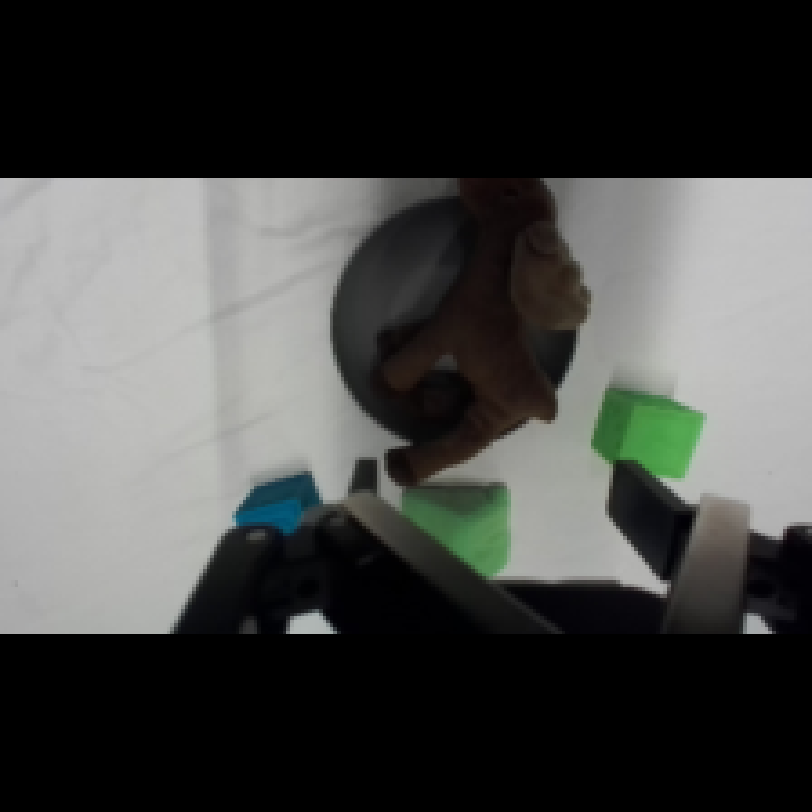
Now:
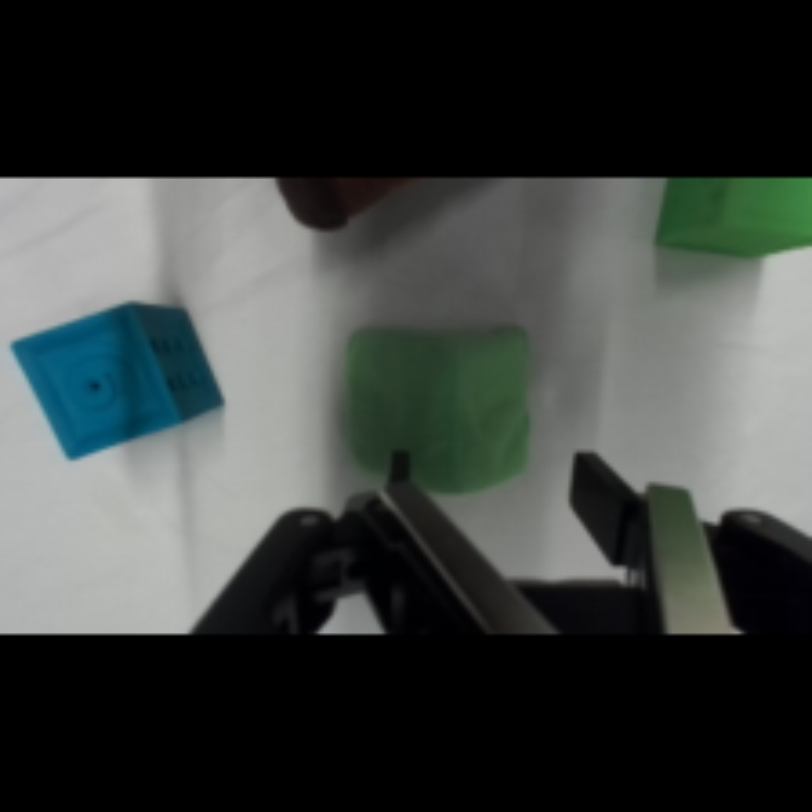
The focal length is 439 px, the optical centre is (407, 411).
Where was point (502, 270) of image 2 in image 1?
[498, 456]
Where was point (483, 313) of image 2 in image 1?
[485, 479]
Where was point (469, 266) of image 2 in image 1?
[478, 454]
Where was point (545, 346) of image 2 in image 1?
[521, 498]
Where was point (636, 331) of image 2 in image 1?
[577, 492]
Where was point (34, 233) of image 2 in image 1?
[226, 430]
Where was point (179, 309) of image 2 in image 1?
[308, 476]
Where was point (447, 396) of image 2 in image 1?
[461, 541]
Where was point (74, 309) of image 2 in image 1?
[246, 470]
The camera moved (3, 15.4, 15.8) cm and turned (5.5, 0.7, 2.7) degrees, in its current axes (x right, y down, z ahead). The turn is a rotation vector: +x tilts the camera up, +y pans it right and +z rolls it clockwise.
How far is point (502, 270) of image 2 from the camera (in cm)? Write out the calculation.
In image 1: (498, 456)
Lens distortion: small
With the camera's turn undone = (498, 456) rotated by (-5.5, -0.7, -2.7) degrees = (497, 495)
Disparity in y = 495 - 270 = 225 px
Pixels from centre = 495 - 411 = 84 px
Depth = (focal length × move down - pixels from centre × move ahead) / disparity = (439 × 15.4 - 84 × 15.8) / 225 = (6760.6 - 1327.2) / 225 = 5433.4 / 225 = 24.1 cm
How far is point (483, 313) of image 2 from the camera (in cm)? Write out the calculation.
In image 1: (485, 479)
Lens distortion: small
With the camera's turn undone = (485, 479) rotated by (-5.5, -0.7, -2.7) degrees = (485, 519)
Disparity in y = 519 - 313 = 206 px
Pixels from centre = 519 - 411 = 108 px
Depth = (focal length × move down - pixels from centre × move ahead) / disparity = (439 × 15.4 - 108 × 15.8) / 206 = (6760.6 - 1706.4) / 206 = 5054.2 / 206 = 24.5 cm
